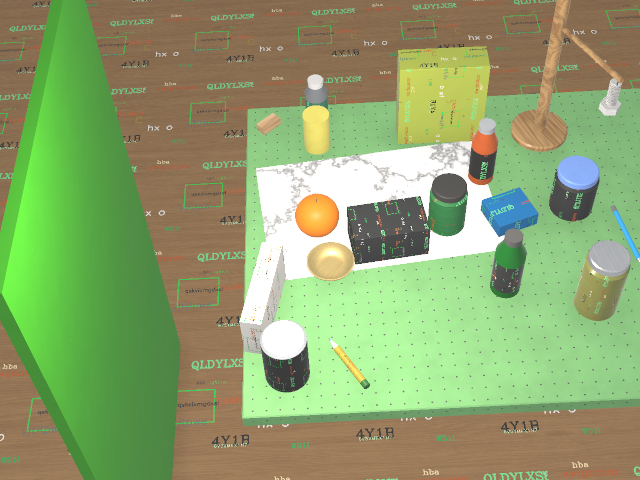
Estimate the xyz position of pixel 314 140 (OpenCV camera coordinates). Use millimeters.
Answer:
(-11, -193, 1891)

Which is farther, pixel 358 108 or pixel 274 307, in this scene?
pixel 358 108

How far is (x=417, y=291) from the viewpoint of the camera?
5.593 feet

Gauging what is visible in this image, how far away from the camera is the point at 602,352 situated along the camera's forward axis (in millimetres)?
1613

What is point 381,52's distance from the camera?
3458mm

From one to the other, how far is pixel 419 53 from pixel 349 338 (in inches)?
21.80

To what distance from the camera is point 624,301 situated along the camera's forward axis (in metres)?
1.675

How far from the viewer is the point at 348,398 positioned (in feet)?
5.174

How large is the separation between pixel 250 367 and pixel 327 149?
51.2 cm

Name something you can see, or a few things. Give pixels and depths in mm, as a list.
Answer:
- cylinder [316,129]: 1867 mm
- jar [447,204]: 1708 mm

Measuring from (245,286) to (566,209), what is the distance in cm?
59.6

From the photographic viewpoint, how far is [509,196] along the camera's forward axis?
5.884ft

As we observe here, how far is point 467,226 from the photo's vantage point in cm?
179.2

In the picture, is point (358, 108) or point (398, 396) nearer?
point (398, 396)

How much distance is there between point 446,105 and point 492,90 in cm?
152.5

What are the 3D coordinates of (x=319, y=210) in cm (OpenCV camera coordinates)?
(-0.1, -5.3, 173.6)

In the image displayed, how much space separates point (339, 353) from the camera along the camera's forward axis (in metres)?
1.618

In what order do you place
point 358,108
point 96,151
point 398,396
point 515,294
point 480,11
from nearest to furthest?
point 398,396
point 515,294
point 96,151
point 358,108
point 480,11
